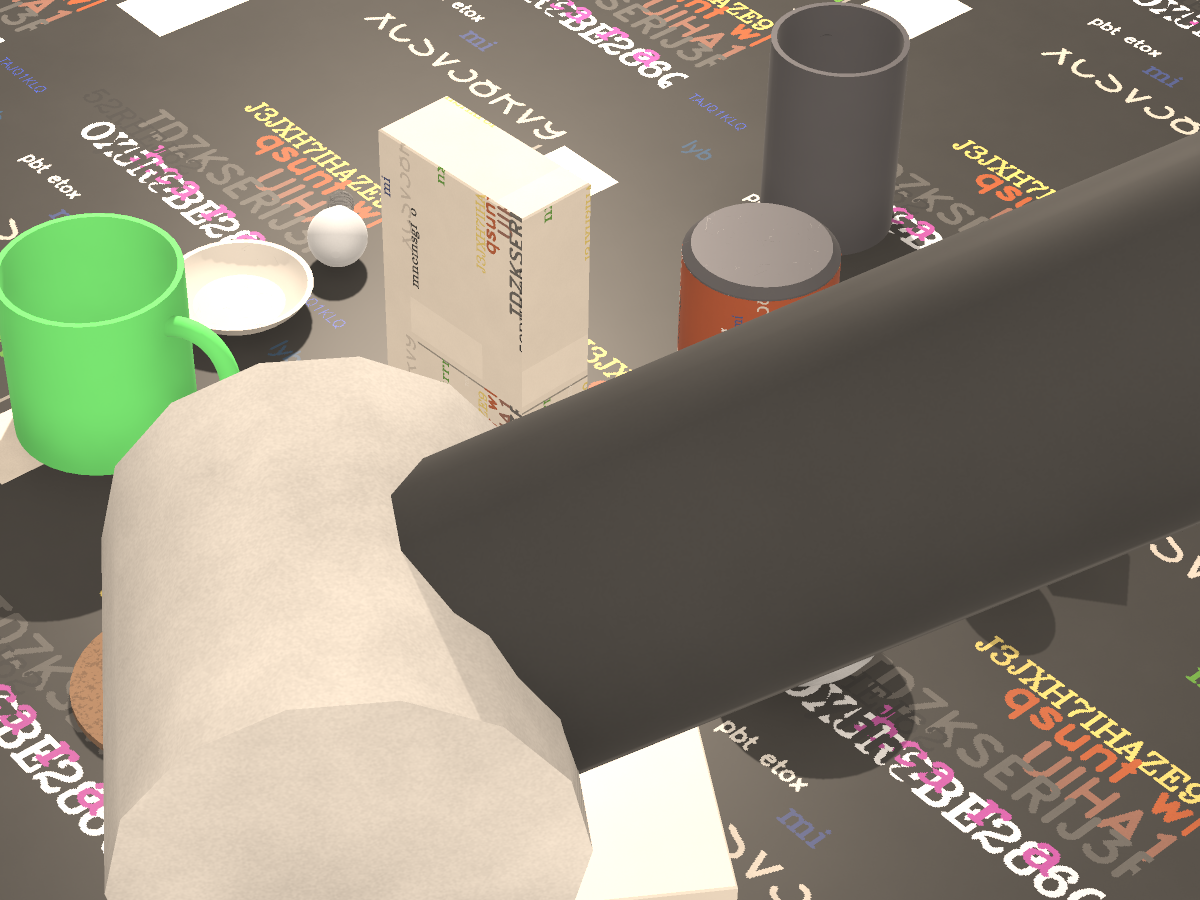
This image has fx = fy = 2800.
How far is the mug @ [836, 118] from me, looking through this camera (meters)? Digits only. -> 1.42
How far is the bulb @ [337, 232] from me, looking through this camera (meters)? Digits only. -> 1.44
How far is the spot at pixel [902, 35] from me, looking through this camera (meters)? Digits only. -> 1.43
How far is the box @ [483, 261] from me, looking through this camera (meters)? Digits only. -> 1.23
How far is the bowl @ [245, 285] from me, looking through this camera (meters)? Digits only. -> 1.44
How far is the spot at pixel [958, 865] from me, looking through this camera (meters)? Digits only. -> 1.16
